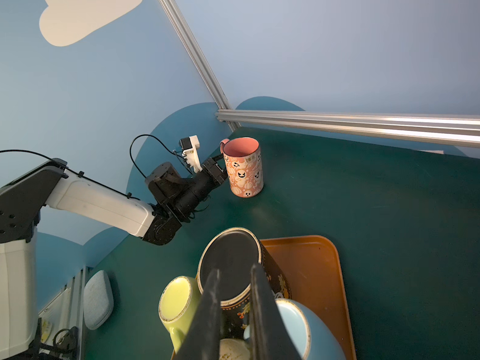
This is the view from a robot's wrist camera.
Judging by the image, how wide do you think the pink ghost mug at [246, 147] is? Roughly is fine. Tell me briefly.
Roughly 8cm.

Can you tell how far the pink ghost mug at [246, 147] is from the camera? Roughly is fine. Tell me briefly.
Looks like 49cm.

